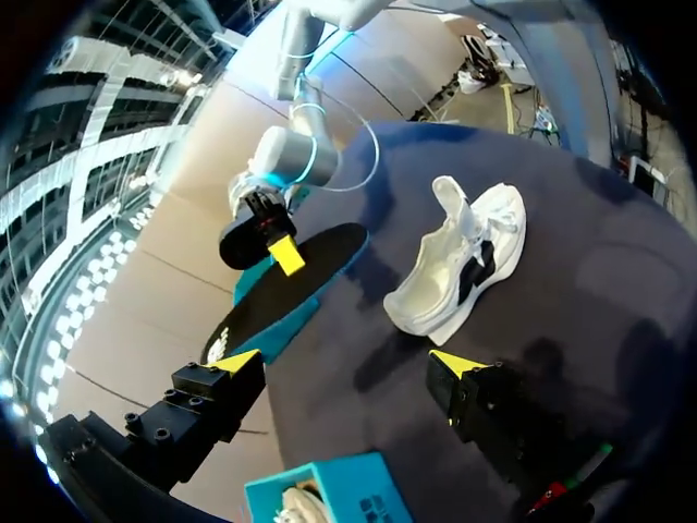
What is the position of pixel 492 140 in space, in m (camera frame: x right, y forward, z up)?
(0.337, 0.391, 0.292)

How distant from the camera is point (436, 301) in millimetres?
299

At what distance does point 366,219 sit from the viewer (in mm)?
639

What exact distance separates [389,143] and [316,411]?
857mm

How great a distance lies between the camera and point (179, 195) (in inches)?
83.93

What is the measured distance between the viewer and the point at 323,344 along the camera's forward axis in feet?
1.78

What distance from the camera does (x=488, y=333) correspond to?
0.28m

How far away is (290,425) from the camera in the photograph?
49.6 cm

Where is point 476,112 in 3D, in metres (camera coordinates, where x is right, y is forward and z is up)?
(1.138, 1.439, 1.351)

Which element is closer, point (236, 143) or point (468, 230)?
point (468, 230)

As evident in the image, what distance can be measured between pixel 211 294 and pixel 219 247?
2328mm

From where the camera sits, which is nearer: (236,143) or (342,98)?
(342,98)

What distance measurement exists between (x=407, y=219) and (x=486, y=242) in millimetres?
255

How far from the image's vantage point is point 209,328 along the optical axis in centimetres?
190.1

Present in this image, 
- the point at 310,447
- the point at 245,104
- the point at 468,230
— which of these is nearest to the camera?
the point at 468,230

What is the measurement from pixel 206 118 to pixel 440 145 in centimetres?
235.0

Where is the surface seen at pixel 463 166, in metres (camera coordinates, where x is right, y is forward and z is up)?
(0.265, 0.438, 0.229)

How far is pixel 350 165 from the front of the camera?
0.90 m

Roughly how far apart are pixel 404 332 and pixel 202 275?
98.72 inches

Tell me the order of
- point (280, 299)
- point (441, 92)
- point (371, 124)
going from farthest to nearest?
point (441, 92)
point (371, 124)
point (280, 299)

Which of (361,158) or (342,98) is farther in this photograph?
(342,98)

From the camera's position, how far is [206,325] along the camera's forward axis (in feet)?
6.20

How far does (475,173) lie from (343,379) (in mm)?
521
